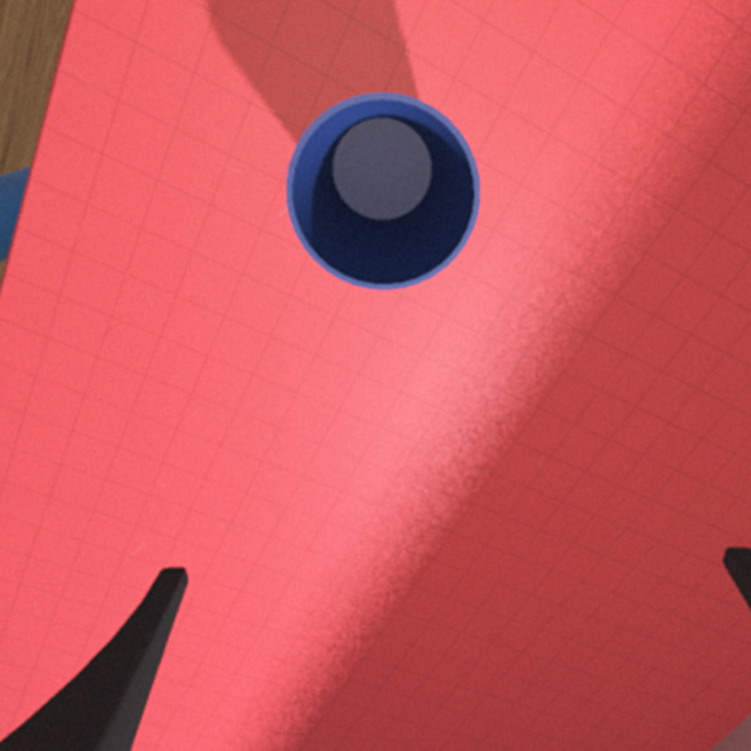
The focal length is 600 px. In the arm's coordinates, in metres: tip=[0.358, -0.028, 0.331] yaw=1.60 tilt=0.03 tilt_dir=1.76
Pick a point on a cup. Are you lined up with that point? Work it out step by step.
Cup: pixel (382, 191)
Where the gripper would land: (405, 245)
Error right in the picture ≈ -0.011 m
Error up in the picture ≈ 0.022 m
Picture right, in the arm's axes = (cos(yaw), sin(yaw)) = (cos(1.60), sin(1.60)) = (-0.029, 1.000)
Picture up, in the arm's axes = (-sin(yaw), cos(yaw)) = (-1.000, -0.029)
Move = error right × picture right + error up × picture up = -0.011 × (-0.029, 1.000) + 0.022 × (-1.000, -0.029) = (-0.022, -0.012) m
Goal = tip + move = (0.358, -0.028) + (-0.022, -0.012) = (0.336, -0.040) m
Length of the move = √((-0.022)² + (-0.012)²) = 0.025 m
Lined up (within 0.02 m)? 0.025 ≥ 0.02, so no
